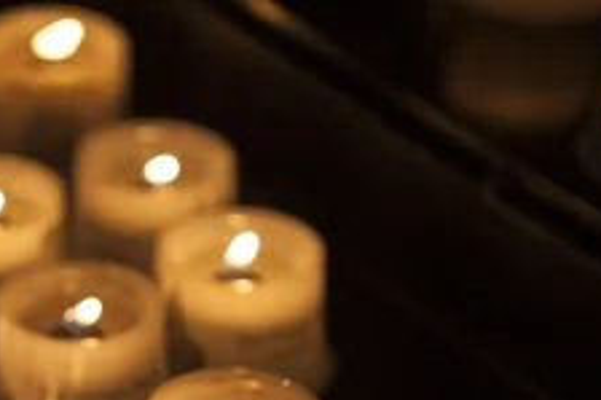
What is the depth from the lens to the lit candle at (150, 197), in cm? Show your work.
Opposite edges: (72, 194), (237, 194)
Physical size across the view ≈ 5.1 cm
Size in pixels = 237 - 72 = 165 px
Focal length ≈ 4850 px
Depth = focal length × physical size / size in pixels = 4850 × 5.1 / 165 = 149.9 cm
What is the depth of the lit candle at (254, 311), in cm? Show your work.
Opposite edges: (244, 206), (244, 366)
Physical size across the view ≈ 4.7 cm
Size in pixels = 366 - 206 = 160 px
Depth = focal length × physical size / size in pixels = 4850 × 4.7 / 160 = 142.5 cm
